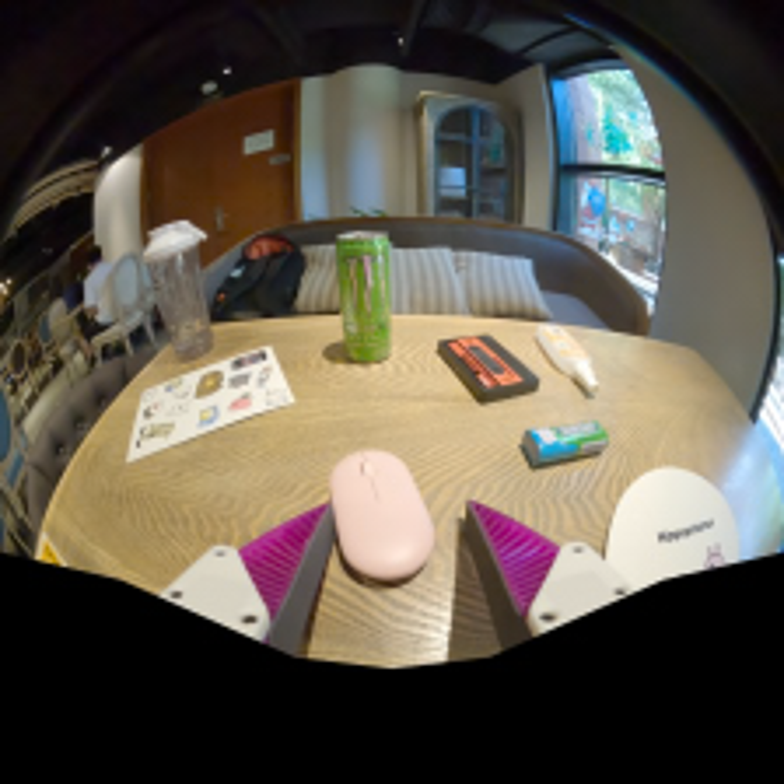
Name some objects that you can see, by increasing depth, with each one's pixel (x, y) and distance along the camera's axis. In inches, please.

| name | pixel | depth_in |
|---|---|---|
| blue green gum pack | [540, 446] | 8.8 |
| green drink can | [362, 257] | 11.5 |
| clear plastic cup | [173, 250] | 11.6 |
| sticker sheet | [197, 404] | 12.1 |
| black and red cassette | [488, 372] | 12.5 |
| white glue bottle | [561, 348] | 14.0 |
| striped pillow | [495, 285] | 40.7 |
| striped pillow | [425, 281] | 41.4 |
| striped pillow | [320, 288] | 44.8 |
| black backpack | [267, 274] | 44.9 |
| grey sofa | [575, 281] | 46.1 |

